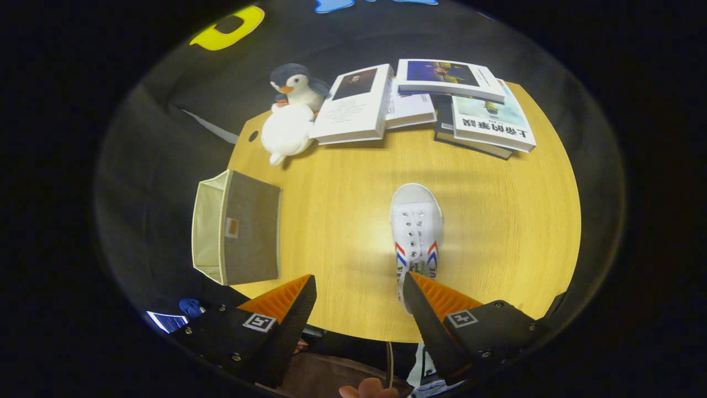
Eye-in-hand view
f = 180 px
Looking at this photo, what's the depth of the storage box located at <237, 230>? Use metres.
Around 0.305 m.

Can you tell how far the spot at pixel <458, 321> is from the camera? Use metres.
0.060 m, roughly.

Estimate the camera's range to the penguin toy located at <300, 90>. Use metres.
About 0.349 m.

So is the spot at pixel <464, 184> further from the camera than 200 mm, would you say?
Yes

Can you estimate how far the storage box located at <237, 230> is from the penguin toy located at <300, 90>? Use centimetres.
40.5 cm

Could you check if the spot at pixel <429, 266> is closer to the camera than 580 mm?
Yes

